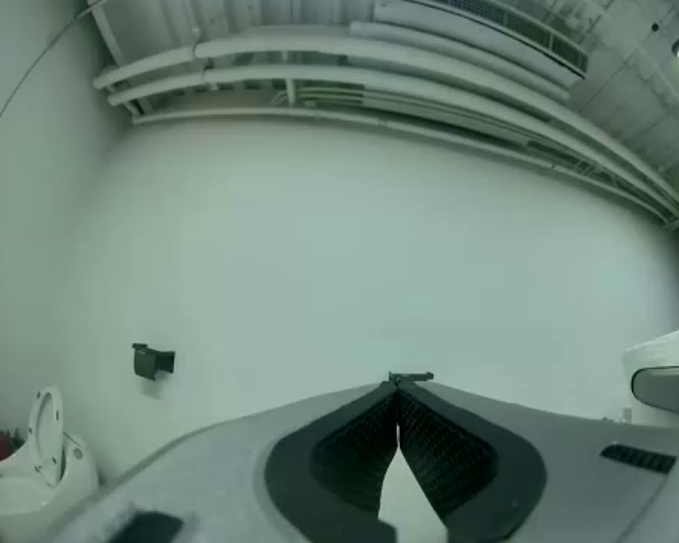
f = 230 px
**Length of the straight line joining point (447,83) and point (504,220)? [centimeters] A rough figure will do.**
89

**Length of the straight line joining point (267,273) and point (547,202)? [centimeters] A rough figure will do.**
186

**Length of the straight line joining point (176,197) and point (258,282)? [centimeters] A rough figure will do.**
76

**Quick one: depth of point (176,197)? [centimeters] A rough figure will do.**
119

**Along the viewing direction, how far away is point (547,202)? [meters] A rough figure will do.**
1.18

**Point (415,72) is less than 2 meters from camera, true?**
yep

